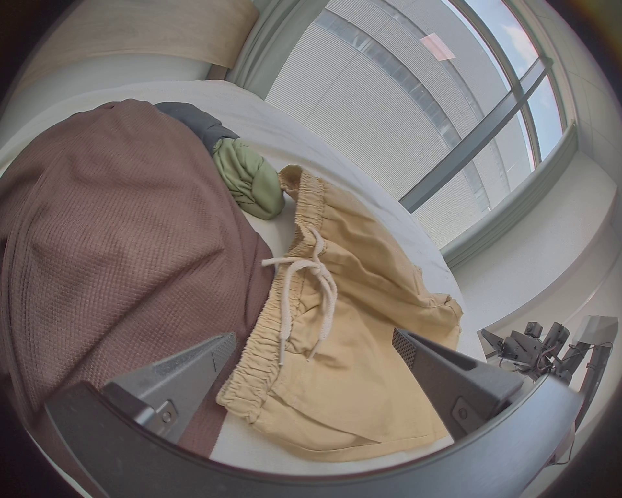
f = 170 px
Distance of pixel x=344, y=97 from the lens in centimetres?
82.3 centimeters.
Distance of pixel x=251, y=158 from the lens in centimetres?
19.4 centimeters.
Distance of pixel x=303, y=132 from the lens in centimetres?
67.5 centimeters.
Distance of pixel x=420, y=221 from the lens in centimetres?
134.6 centimeters.
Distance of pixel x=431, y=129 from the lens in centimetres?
90.2 centimeters.
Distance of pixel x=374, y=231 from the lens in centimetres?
18.0 centimeters.
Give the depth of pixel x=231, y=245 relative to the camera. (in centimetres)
12.8 centimeters.
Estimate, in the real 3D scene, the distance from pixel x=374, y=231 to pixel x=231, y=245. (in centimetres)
14.5 centimeters.
